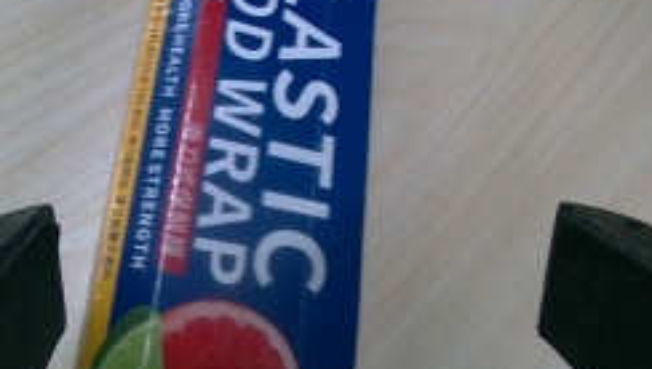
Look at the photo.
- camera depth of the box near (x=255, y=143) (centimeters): 11.0
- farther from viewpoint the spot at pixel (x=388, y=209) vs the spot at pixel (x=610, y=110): spot at pixel (x=610, y=110)
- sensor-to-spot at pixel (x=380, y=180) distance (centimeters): 18.1
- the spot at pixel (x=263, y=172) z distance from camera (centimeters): 10.9
